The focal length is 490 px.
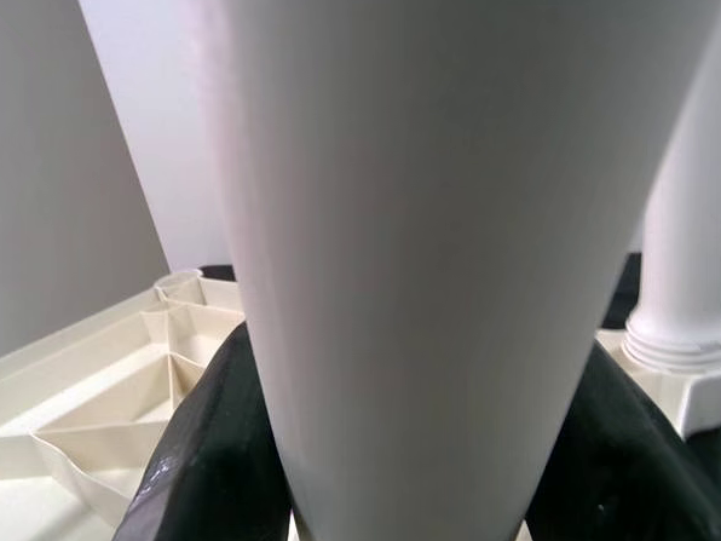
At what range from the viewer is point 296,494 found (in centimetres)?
6.1

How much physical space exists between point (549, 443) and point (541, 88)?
0.041 m

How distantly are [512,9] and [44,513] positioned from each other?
1.133 ft

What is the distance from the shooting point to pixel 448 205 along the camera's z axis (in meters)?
0.044

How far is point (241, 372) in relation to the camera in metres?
0.065

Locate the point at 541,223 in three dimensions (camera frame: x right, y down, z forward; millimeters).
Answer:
(17, -4, 46)

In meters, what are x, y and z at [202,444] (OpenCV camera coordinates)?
(-0.018, 0.020, 0.056)

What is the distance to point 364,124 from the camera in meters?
0.041

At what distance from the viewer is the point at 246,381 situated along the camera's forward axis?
0.064 meters

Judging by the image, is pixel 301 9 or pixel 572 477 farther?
pixel 572 477

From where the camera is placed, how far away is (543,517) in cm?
6.3

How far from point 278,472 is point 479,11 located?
0.055 metres

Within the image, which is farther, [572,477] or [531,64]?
[572,477]

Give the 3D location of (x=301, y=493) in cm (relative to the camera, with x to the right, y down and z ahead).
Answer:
(-0.7, 2.7, 6.0)

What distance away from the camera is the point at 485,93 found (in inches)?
1.55

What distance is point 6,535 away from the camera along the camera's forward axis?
0.861 ft

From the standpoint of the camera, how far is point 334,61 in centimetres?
3.9

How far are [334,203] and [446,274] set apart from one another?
1.3cm
